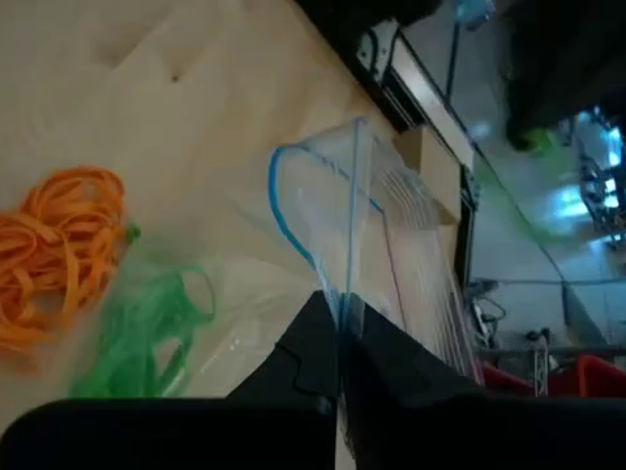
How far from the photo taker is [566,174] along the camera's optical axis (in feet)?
15.290

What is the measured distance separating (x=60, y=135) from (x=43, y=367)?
0.152 m

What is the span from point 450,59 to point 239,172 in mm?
3264

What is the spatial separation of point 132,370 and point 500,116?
3.914 meters

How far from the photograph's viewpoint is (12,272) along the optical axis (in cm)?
22.5

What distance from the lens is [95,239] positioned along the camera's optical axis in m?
0.258

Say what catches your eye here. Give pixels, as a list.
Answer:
- clear bag (393,248)

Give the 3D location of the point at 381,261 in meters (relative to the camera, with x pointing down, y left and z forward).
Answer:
(0.033, -0.084, 0.527)

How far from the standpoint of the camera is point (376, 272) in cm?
51.7

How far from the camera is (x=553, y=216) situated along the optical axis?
157.38 inches

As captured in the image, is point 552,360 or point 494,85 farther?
point 494,85

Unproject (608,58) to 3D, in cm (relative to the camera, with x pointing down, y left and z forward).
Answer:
(-7.8, -12.9, 19.0)

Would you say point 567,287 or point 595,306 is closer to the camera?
point 567,287

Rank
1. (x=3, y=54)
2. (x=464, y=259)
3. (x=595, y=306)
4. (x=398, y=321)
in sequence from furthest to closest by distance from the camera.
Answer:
(x=595, y=306) > (x=464, y=259) > (x=398, y=321) > (x=3, y=54)

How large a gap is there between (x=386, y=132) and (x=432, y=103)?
0.536 ft

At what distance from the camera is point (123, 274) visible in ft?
0.943

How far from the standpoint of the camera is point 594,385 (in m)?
1.161

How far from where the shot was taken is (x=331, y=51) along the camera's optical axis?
1.832 ft
